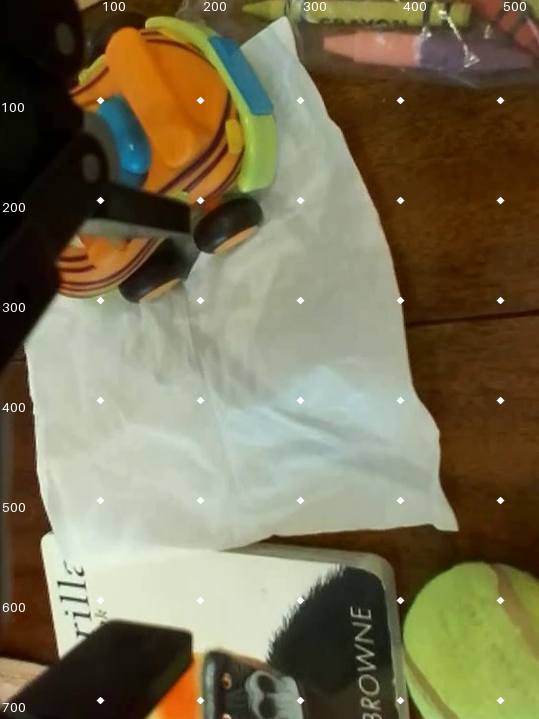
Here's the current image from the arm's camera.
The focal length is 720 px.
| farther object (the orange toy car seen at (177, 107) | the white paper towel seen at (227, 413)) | the white paper towel |
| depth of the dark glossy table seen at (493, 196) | 25.5cm |
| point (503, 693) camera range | 24.5cm |
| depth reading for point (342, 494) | 30.8cm |
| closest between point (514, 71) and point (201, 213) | point (514, 71) |
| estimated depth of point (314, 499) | 31.4cm |
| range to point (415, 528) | 30.4cm |
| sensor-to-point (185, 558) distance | 34.8cm |
